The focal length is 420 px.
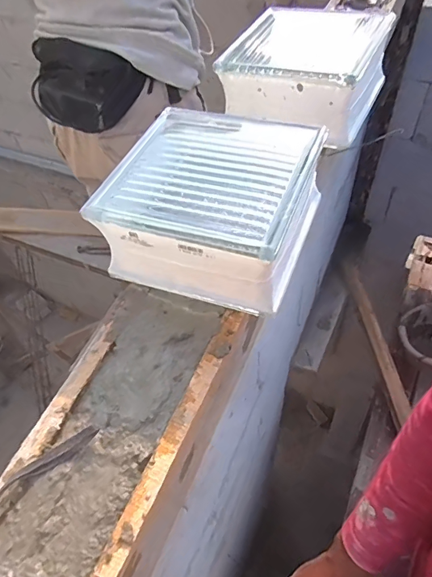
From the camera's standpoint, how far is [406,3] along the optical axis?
4.114 ft

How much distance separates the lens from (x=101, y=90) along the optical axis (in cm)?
78.4

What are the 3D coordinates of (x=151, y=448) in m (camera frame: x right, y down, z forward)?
(-0.055, 0.136, 0.349)

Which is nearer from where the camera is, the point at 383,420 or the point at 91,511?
the point at 91,511

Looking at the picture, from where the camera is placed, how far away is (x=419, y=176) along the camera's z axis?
5.345 ft

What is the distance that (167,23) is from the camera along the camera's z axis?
78.5 cm

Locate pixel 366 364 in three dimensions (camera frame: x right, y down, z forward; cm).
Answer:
(92.7, 47.4, 253.5)

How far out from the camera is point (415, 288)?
179.6 centimetres

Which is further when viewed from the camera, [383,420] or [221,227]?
[383,420]

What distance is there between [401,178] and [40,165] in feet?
6.633

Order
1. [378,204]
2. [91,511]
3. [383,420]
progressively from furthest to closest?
[378,204] > [383,420] > [91,511]

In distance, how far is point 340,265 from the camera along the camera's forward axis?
159.0cm

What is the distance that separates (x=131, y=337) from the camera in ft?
1.366

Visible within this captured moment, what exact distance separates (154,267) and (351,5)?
795mm

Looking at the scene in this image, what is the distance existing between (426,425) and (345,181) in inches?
52.09

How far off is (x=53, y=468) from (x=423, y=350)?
155.5 centimetres

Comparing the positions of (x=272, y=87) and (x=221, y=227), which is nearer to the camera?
(x=221, y=227)

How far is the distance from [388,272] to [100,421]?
1874mm

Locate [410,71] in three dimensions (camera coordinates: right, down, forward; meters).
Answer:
(0.645, -0.713, 1.413)

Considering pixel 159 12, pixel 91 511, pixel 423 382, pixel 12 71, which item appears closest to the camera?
pixel 91 511

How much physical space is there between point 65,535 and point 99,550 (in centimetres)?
3.1

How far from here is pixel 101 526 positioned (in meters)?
0.317

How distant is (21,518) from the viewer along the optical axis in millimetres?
326
